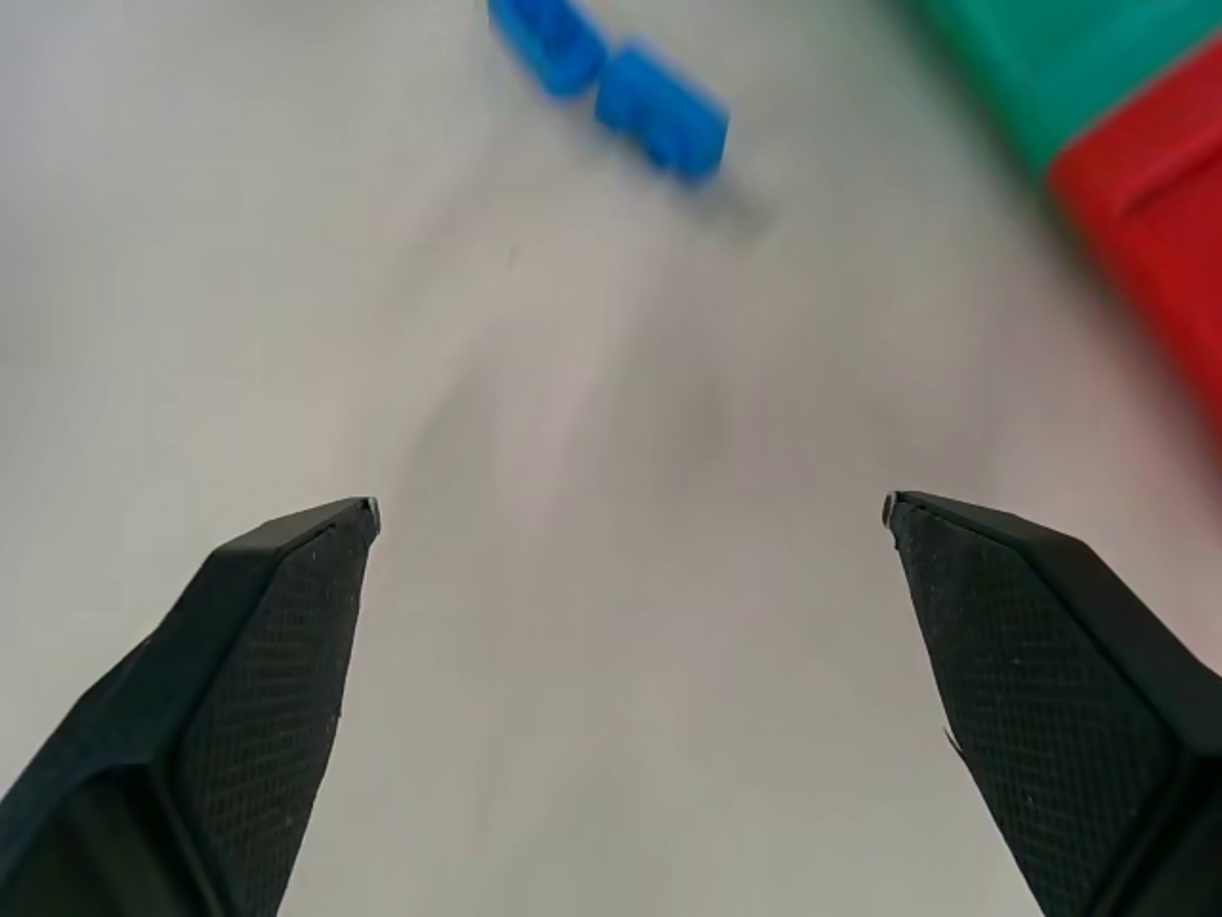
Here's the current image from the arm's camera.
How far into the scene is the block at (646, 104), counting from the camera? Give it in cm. 16.4 centimetres
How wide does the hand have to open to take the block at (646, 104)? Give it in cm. 1.7 centimetres
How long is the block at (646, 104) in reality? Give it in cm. 3.3 centimetres
